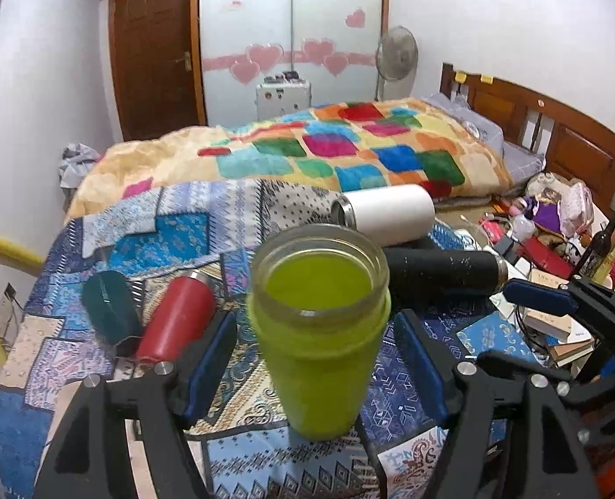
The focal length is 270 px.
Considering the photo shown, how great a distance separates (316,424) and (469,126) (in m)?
1.321

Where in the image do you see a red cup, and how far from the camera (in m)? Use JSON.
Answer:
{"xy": [175, 317], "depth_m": 0.232}

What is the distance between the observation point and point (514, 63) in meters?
0.813

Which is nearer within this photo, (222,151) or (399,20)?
(222,151)

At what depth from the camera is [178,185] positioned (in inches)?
21.49

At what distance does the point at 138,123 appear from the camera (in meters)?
2.109

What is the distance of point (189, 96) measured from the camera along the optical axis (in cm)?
212.7

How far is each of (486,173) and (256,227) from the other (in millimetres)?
837

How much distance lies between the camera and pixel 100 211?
21.20 inches

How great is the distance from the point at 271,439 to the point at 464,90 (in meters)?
1.786

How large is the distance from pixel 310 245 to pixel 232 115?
214.5 centimetres

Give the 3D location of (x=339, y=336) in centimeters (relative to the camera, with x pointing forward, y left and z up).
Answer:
(8.9, -1.1, -3.0)

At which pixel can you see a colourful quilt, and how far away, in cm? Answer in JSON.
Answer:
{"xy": [338, 154], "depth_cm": 76.2}

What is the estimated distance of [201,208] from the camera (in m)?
0.523

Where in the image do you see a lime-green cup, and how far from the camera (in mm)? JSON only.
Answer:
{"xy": [320, 348], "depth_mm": 91}

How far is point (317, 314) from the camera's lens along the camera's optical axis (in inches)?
3.33

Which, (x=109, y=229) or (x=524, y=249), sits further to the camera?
(x=524, y=249)

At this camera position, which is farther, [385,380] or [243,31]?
[243,31]

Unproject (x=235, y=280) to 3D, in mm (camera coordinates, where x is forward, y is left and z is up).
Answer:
(344, 94, -41)

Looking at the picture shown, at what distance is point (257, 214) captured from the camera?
57.1 centimetres

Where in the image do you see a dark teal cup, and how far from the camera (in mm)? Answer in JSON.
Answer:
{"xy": [109, 307], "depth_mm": 234}
